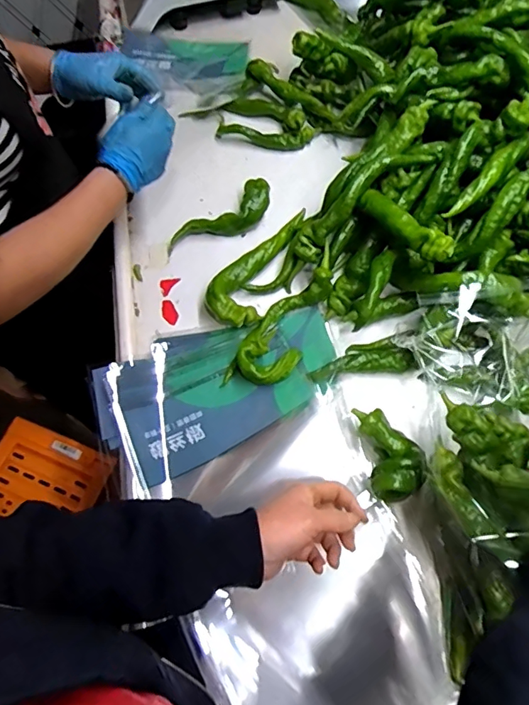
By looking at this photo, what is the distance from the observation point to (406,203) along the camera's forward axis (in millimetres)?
638

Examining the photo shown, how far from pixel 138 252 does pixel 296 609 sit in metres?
0.534

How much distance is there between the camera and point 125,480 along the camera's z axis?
615mm

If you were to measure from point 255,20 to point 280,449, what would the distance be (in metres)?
0.845

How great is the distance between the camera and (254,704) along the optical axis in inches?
20.15

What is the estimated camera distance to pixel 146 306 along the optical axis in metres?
0.721

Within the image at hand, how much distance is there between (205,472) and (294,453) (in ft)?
0.406

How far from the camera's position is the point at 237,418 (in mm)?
638

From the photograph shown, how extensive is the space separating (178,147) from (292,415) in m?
0.523

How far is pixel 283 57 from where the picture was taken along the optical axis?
0.912 meters

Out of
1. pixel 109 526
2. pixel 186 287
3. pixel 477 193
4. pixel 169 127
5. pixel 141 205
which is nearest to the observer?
pixel 109 526

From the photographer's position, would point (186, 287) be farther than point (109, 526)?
Yes

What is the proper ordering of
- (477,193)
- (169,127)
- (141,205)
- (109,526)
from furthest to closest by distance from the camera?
1. (141,205)
2. (169,127)
3. (477,193)
4. (109,526)

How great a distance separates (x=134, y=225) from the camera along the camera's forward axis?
30.67 inches

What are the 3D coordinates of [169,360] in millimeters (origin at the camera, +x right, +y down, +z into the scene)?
(-128, 12, 670)

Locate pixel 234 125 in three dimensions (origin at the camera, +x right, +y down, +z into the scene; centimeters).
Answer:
(-5.0, -38.2, 83.0)

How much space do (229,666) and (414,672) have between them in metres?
0.193

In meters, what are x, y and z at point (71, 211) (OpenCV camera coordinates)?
(-0.214, -0.156, 0.546)

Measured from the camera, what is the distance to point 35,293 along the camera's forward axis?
1.787 feet

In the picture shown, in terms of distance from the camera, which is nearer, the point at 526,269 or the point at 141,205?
the point at 526,269

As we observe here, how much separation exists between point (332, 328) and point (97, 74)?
0.448m

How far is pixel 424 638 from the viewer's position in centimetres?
52.7
